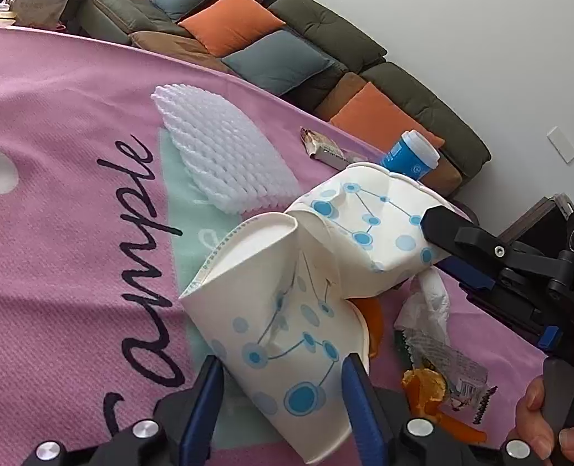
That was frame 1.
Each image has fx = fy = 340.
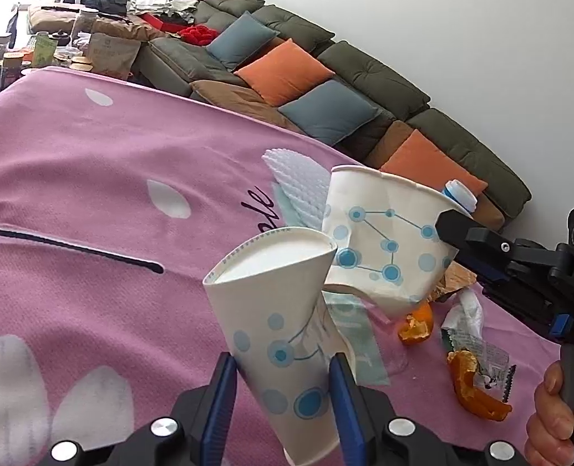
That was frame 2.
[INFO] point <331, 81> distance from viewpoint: 2080 millimeters
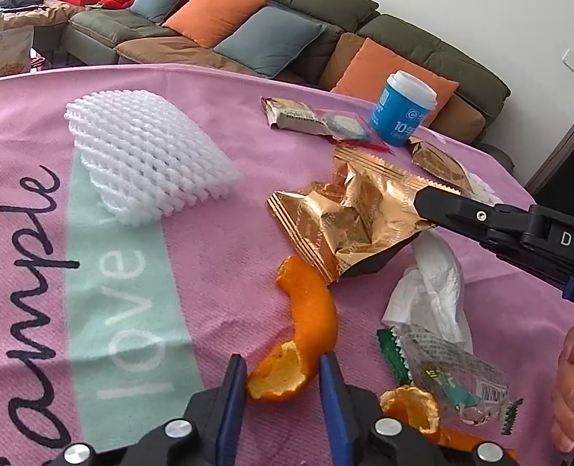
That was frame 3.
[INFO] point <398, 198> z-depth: 205 millimeters
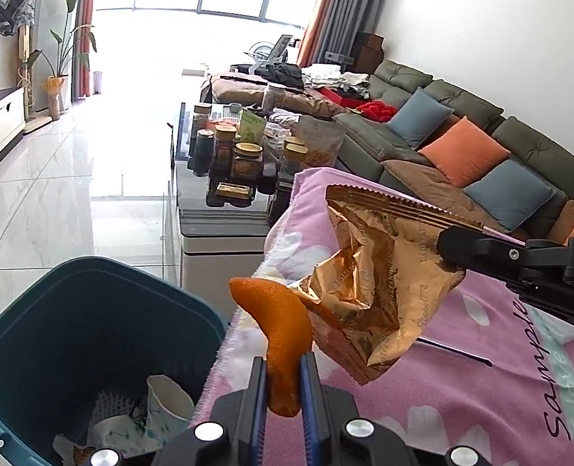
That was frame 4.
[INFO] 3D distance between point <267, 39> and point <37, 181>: 3507 millimeters
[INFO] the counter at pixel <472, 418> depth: 206 millimeters
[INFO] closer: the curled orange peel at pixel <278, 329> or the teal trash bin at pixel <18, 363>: the curled orange peel
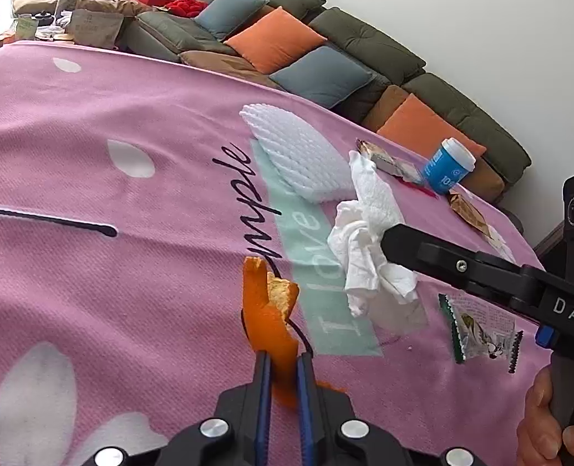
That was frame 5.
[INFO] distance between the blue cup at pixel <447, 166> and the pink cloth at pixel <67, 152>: 530 millimeters
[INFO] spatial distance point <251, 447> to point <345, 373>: 126 millimeters
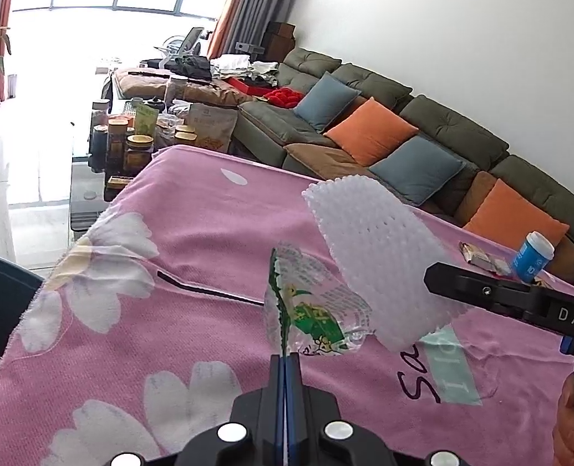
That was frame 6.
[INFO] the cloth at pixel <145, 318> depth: 218 millimeters
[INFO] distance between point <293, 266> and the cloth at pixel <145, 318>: 130 millimeters
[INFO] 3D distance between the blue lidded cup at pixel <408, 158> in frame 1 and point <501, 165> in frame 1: 1665 millimeters
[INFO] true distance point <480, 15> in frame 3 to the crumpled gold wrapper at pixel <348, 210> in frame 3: 2001 millimeters
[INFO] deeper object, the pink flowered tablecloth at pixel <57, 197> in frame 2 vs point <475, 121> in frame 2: point <475, 121> in frame 2
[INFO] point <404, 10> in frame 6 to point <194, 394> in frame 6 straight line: 3475 millimeters
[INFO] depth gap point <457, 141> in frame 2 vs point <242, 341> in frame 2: 1716 millimeters
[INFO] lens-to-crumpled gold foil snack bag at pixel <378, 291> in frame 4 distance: 163 millimeters
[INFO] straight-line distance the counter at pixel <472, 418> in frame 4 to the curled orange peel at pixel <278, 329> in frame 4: 202 millimeters
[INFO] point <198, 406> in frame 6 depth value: 178 millimeters
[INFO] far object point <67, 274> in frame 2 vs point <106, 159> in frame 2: point <106, 159> in frame 2
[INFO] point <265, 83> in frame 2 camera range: 2198 millimeters
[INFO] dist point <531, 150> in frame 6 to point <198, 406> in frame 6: 2411 millimeters
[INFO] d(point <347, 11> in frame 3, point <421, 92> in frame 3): 1701 millimeters
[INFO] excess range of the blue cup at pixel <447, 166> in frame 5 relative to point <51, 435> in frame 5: 435 millimeters
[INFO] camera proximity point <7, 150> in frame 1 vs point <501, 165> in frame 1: point <7, 150> in frame 1
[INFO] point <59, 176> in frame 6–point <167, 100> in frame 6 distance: 979 millimeters
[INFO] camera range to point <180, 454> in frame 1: 68 millimeters
